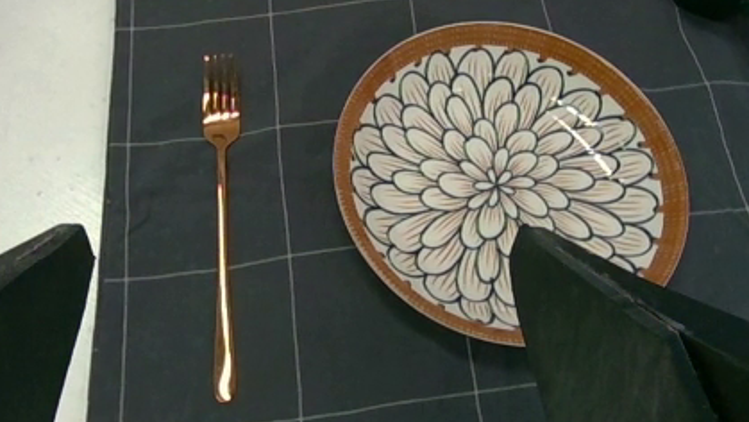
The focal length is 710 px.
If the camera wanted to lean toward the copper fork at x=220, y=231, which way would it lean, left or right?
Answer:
Left.
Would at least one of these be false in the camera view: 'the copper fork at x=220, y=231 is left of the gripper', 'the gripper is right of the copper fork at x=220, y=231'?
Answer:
No.
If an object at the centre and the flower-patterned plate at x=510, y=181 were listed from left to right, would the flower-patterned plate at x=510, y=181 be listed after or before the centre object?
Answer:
After.
